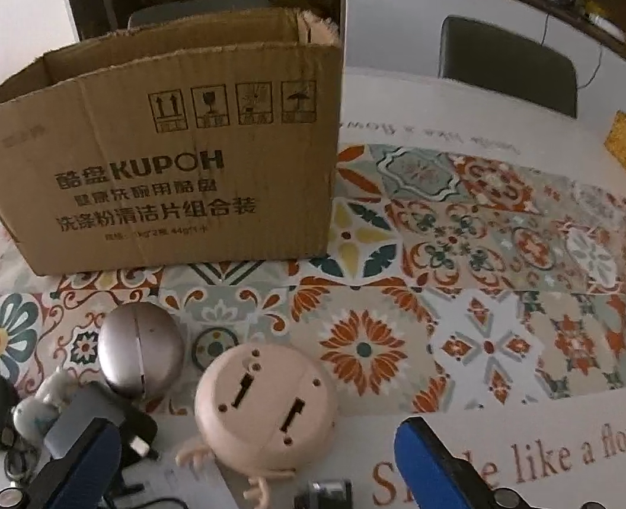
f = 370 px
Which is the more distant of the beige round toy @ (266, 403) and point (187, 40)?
point (187, 40)

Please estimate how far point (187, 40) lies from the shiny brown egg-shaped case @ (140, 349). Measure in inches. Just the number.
9.7

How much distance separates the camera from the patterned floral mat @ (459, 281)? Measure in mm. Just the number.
264

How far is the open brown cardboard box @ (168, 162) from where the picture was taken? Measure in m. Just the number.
0.187

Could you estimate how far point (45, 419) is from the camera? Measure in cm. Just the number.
14.9

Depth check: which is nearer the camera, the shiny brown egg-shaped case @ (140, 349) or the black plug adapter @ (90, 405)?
black plug adapter

